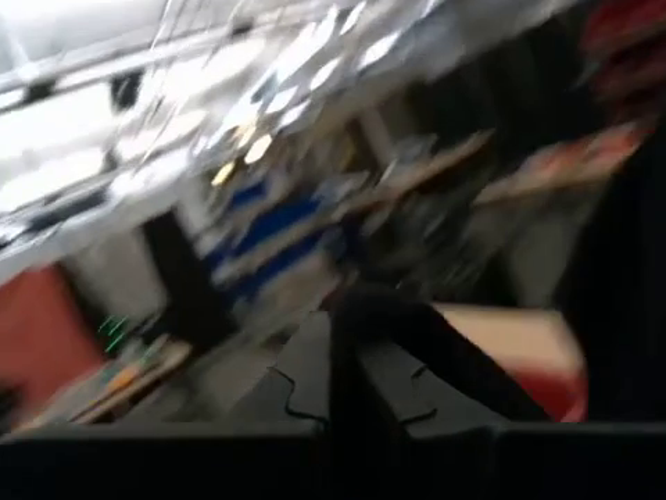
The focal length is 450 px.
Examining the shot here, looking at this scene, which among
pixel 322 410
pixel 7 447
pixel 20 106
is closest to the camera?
pixel 7 447

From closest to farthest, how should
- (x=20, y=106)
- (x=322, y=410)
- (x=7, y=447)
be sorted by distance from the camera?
(x=7, y=447)
(x=322, y=410)
(x=20, y=106)

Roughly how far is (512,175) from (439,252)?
2.835 ft

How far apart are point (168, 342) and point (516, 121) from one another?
3.434 m

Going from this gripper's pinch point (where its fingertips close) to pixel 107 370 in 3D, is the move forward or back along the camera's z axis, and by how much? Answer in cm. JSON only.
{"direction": "forward", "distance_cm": 229.0}

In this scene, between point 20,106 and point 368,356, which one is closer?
point 368,356

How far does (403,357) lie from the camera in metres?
0.078

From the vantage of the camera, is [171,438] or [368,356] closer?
[171,438]

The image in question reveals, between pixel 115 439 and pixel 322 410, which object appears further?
pixel 322 410

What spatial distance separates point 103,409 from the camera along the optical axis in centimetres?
219.3

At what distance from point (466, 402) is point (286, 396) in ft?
0.083

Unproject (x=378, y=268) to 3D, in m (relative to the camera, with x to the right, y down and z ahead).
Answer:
(0.373, 0.159, 3.835)

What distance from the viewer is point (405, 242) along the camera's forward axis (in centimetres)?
377.4

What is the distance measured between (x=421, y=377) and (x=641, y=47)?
4.081 metres

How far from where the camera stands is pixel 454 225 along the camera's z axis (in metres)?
3.789

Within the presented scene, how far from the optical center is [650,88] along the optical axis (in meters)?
3.221

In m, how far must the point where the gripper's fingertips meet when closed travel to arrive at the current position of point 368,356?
0.030

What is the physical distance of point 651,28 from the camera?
3.184 m

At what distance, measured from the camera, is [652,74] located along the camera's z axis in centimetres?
321.1

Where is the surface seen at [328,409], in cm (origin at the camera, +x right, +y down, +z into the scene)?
(-0.1, 2.2, 6.2)

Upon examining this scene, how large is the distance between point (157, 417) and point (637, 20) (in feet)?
13.692

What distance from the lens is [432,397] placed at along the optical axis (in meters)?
0.065

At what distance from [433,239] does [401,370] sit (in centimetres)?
373.1

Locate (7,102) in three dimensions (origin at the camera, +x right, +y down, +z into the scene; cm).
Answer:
(-159.9, -72.7, 208.7)

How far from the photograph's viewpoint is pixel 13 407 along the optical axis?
2.562 metres

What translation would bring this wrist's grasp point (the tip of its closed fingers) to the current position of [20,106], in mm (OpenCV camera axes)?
(-1585, -747, 2043)
